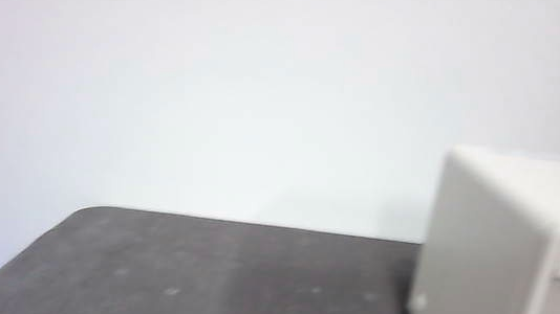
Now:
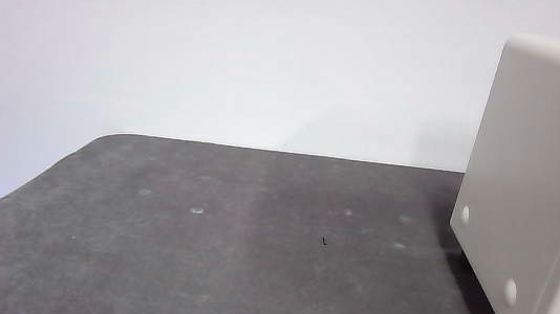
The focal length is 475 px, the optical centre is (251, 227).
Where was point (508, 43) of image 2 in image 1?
[449, 156]
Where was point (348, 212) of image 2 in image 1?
[316, 291]
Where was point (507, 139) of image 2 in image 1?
[452, 241]
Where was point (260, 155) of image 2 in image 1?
[233, 228]
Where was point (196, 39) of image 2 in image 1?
[173, 122]
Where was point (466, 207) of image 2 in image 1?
[423, 294]
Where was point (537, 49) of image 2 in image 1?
[473, 167]
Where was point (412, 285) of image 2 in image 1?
out of view
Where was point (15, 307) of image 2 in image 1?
out of view
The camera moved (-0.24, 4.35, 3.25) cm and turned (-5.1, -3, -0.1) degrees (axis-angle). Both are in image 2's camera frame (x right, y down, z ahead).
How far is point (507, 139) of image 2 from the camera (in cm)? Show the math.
Same point in image 1: (452, 241)
Lens distortion: small
Without the rotation = (452, 241) rotated by (5.1, 3, 0.1) degrees = (482, 199)
Disparity in y = 199 - 139 = 60 px
Pixels from centre = 199 - 227 = -28 px
Depth = (focal length · move down - pixels from centre · move ahead) / disparity = (475 · 4.35 - (-28) · 3.25) / 60 = (2066.25 - (-91)) / 60 = 2157.25 / 60 = 36.0 cm
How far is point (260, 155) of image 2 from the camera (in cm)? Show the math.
Same point in image 1: (233, 228)
Lens distortion: small
Without the rotation = (233, 228) rotated by (5.1, 3, 0.1) degrees = (258, 186)
Disparity in y = 186 - 155 = 31 px
Pixels from centre = 186 - 227 = -41 px
Depth = (focal length · move down - pixels from centre · move ahead) / disparity = (475 · 4.35 - (-41) · 3.25) / 31 = (2066.25 - (-133.25)) / 31 = 2199.5 / 31 = 71.0 cm
